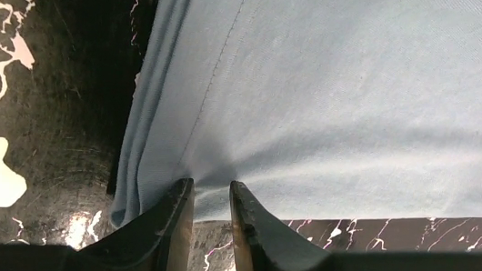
Query: Tell me whether the cloth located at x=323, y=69 is left or right of the end effector.
Result: For the cloth, it's right.
Query: what's the forward distance to the cloth from the fingertips along the gripper's pointing direction
Measure in centimetres.
Result: Something like 3.8cm.
